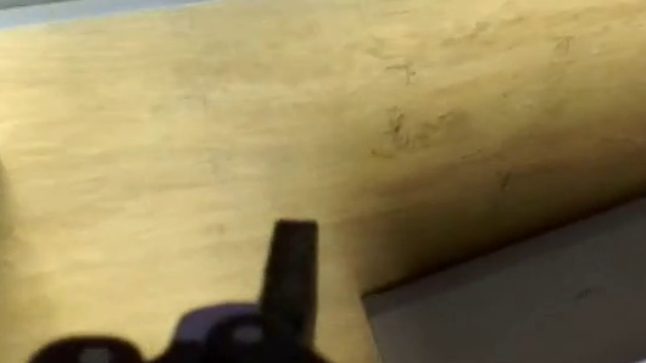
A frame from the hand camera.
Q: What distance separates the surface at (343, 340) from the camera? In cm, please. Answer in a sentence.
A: The surface at (343, 340) is at a depth of 80.9 cm.
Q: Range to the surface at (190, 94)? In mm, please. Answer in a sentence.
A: The camera sees the surface at (190, 94) at a depth of 638 mm.
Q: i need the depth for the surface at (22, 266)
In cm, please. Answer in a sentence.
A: From where the picture was taken, the surface at (22, 266) is about 69.6 cm away.
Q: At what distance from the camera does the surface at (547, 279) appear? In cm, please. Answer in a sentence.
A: The depth of the surface at (547, 279) is 71.3 cm.
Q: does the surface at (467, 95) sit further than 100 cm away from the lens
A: No
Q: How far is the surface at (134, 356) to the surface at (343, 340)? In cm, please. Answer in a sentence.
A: The surface at (134, 356) and the surface at (343, 340) are 70.7 cm apart.
